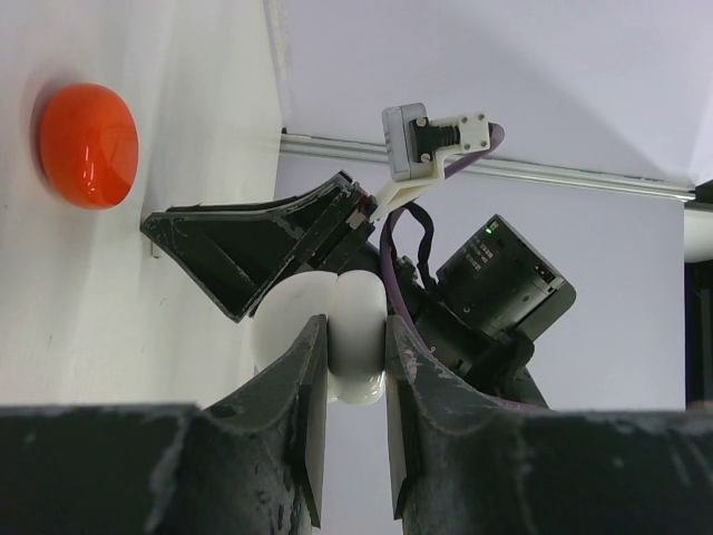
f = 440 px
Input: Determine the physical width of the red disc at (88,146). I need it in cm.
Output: Around 4.1 centimeters across.
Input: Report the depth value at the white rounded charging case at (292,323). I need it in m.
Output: Around 0.155 meters.
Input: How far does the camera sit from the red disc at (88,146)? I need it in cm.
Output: It's 15.8 centimeters away.
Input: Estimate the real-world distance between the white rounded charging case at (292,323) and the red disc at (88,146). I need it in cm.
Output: I get 10.0 centimeters.
